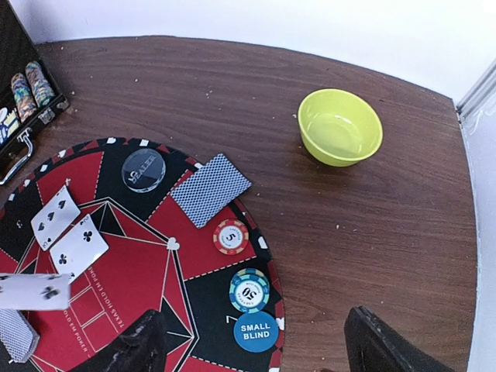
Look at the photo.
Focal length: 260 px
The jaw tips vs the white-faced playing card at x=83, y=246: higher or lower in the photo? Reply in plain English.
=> In the photo, the jaw tips appear lower than the white-faced playing card at x=83, y=246.
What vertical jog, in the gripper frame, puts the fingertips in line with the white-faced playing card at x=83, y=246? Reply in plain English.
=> Go 9.9 cm down.
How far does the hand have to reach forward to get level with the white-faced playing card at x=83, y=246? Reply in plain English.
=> Approx. 16.7 cm.
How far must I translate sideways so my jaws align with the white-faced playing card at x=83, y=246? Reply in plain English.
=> It comes to 21.7 cm left.
